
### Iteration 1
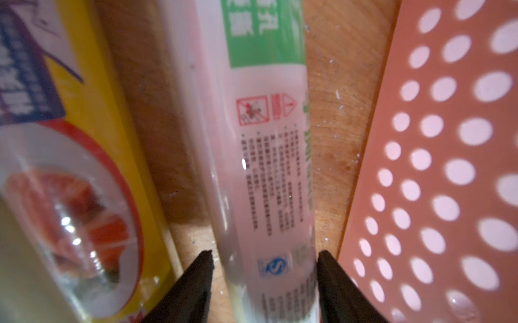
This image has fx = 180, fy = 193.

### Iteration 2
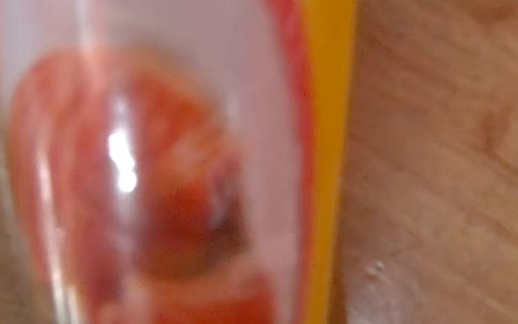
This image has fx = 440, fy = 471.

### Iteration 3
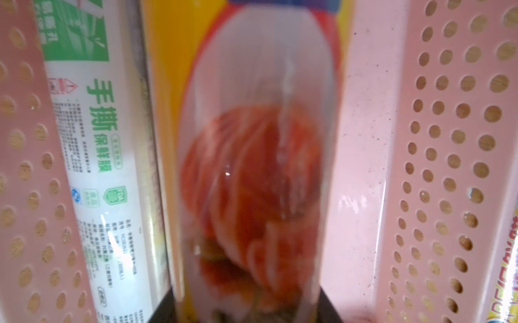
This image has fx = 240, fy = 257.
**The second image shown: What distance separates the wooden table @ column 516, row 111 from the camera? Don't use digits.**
Eight centimetres.

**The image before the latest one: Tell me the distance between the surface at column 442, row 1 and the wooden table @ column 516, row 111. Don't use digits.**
Two centimetres.

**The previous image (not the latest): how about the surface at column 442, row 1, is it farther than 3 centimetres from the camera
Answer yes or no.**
Yes.

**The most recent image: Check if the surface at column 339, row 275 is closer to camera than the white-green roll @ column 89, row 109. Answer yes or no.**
No.

